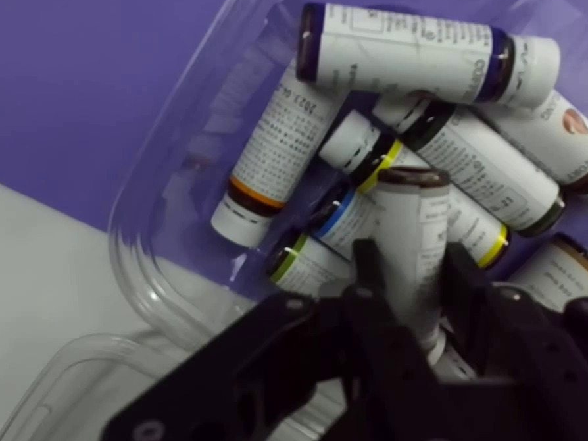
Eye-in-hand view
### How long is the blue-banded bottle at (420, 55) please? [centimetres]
Approx. 7.8 cm

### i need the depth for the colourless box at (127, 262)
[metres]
Approx. 0.207 m

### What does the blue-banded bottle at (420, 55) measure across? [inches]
Approx. 0.8 in

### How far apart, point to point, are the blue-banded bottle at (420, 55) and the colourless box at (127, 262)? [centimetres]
Approx. 14.6 cm

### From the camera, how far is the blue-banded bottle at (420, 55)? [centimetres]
Approx. 14.1 cm

